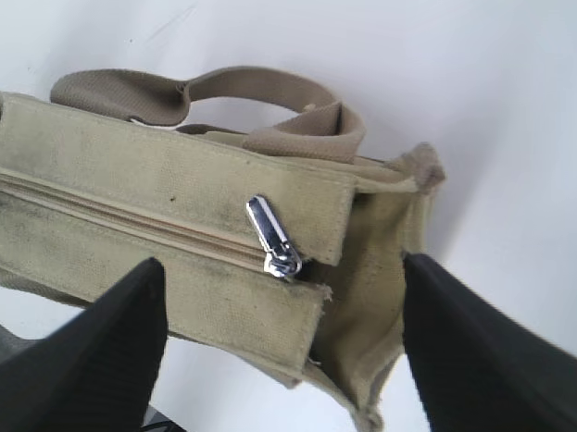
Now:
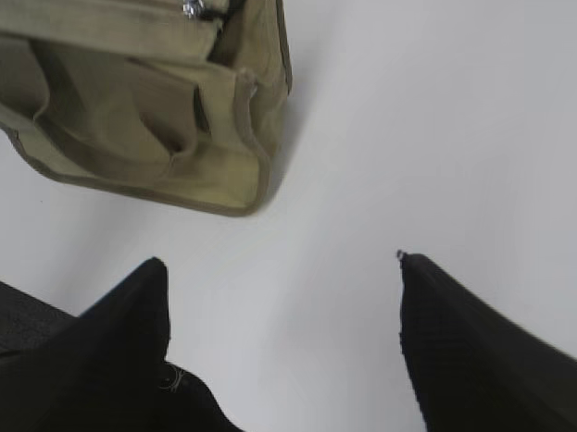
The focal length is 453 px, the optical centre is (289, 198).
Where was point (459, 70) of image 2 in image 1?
out of view
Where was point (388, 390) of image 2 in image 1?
out of view
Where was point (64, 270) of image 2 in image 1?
[174, 394]
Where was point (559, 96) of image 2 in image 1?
out of view
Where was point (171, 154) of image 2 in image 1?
hidden
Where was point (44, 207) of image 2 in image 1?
hidden
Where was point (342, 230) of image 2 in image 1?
hidden
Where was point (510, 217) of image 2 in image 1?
out of view
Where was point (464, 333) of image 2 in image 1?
on the gripper
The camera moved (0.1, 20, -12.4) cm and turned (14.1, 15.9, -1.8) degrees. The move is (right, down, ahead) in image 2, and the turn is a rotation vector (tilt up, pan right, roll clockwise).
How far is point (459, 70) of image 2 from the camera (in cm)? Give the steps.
In image 1: out of view, so can't triangulate
Depth ≈ 47.0 cm
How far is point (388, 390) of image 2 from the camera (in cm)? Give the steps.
In image 1: out of view, so can't triangulate
Depth ≈ 40.3 cm
